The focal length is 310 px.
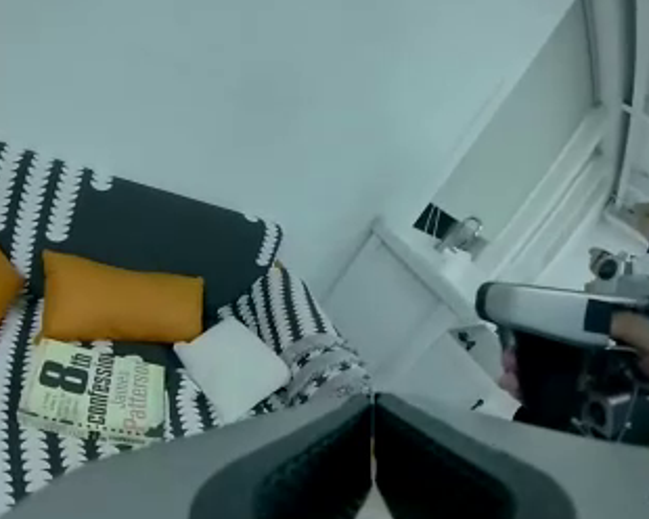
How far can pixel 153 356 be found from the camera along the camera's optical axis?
0.67 meters

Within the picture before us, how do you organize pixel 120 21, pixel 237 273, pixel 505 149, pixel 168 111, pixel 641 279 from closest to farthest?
1. pixel 641 279
2. pixel 120 21
3. pixel 168 111
4. pixel 237 273
5. pixel 505 149

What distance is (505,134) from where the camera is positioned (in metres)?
1.58

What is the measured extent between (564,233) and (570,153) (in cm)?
132.3

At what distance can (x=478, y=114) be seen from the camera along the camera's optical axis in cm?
112.7

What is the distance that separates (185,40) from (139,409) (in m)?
0.73

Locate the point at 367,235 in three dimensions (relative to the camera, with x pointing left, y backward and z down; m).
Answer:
(-0.172, -1.266, -0.098)

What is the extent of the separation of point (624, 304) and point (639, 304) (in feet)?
0.04

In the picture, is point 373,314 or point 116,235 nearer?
point 116,235

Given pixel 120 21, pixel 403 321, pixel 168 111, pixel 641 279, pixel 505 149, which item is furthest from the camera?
pixel 505 149

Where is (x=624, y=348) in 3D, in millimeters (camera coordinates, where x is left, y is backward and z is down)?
(-177, -137, 58)

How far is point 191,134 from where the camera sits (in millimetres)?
707

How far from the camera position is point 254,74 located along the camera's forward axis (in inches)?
26.95

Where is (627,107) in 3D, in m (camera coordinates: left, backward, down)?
(-2.497, -1.750, -1.277)

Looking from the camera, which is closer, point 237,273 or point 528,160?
point 237,273

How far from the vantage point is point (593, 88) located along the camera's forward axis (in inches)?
70.08

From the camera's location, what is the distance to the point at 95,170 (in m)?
0.64

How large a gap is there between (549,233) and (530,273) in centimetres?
55.8

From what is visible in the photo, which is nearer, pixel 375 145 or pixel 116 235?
pixel 116 235

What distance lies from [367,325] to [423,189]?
616mm

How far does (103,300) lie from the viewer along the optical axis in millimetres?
614

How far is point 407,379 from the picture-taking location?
1082 millimetres

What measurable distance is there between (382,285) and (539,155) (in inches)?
69.71
